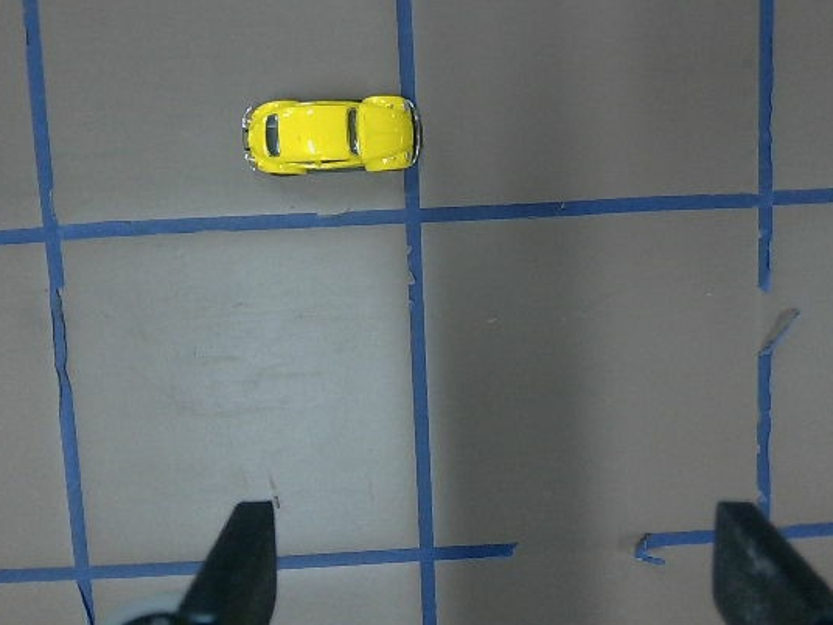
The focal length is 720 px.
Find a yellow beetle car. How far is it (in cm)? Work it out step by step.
Pixel: (292, 137)
Edge pixels: (243, 139), (420, 131)
Span in pixels = √((420 - 243)² + (139 - 131)²) = 177 px
Actual span ≈ 11.3 cm
Depth = focal length × actual span / span in pixels = 720 × 11.3 / 177 = 46.0 cm
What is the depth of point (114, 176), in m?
0.474
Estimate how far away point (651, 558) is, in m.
0.512
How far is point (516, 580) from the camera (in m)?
0.511
